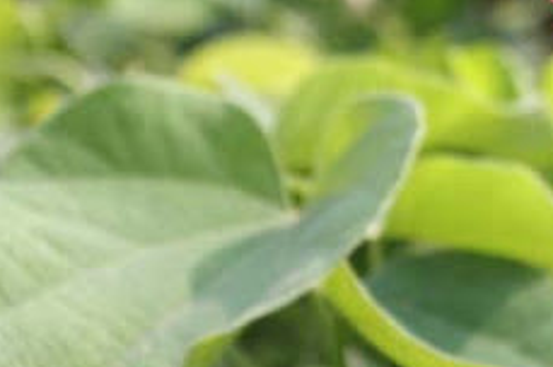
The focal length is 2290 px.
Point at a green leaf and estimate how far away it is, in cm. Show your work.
Location: (433, 95)
Edges: (288, 100), (551, 131)
Size in the image = sqrt((551 - 288)^2 + (131 - 100)^2) = 265 px
Physical size ≈ 4.4 cm
Depth = focal length * physical size / size in the image = 2290 * 4.4 / 265 = 38.0 cm
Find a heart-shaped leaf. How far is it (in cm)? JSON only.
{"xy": [501, 218], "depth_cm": 34.1}
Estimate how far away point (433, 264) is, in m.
0.342
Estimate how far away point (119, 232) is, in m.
0.327
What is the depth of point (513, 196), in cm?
33.8
